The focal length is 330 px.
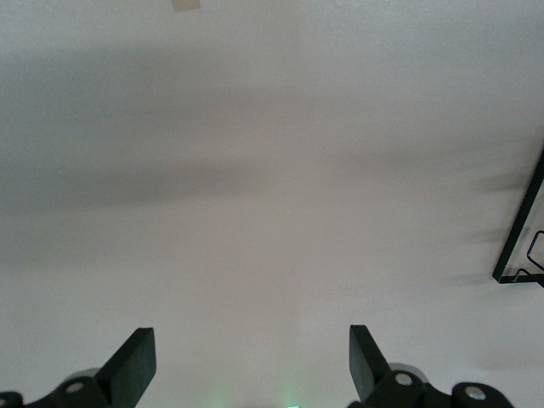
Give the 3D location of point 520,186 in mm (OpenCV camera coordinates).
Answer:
(296, -26, 393)

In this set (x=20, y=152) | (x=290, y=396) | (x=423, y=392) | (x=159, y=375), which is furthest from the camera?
(x=290, y=396)

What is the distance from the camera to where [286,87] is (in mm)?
321

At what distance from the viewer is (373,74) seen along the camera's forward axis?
319 millimetres

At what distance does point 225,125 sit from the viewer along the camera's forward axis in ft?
1.100

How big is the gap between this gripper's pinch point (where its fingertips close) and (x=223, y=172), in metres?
0.225

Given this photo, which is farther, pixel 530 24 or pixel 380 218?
pixel 380 218

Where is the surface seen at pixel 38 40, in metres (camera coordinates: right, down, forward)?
(-0.208, -0.147, 0.288)

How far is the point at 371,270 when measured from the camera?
44.5 centimetres

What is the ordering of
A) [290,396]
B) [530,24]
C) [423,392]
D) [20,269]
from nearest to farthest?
[423,392] → [530,24] → [20,269] → [290,396]

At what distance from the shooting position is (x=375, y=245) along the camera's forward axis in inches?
16.66

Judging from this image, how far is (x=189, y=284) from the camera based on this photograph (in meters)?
0.437

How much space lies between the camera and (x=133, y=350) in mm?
128

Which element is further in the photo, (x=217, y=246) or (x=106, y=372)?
(x=217, y=246)

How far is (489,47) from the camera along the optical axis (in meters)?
0.313

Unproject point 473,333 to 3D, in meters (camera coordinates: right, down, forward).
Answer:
(0.321, 0.203, 0.526)

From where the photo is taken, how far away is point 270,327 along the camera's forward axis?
489mm

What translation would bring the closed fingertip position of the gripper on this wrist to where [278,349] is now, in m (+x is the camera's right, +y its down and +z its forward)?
(0.016, 0.161, 0.352)

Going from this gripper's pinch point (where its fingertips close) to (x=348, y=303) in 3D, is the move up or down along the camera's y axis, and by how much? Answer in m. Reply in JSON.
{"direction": "down", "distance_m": 0.076}

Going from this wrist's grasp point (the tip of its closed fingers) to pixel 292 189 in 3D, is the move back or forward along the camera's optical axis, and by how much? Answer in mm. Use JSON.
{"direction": "forward", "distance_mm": 212}

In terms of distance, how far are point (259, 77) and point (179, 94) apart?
0.079m

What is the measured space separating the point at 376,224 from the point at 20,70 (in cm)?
40.2

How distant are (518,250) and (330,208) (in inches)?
10.70

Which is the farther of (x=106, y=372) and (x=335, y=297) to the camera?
(x=335, y=297)

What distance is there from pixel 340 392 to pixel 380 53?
1.809 ft

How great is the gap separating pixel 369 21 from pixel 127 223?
0.331m

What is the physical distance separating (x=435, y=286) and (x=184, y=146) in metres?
0.388
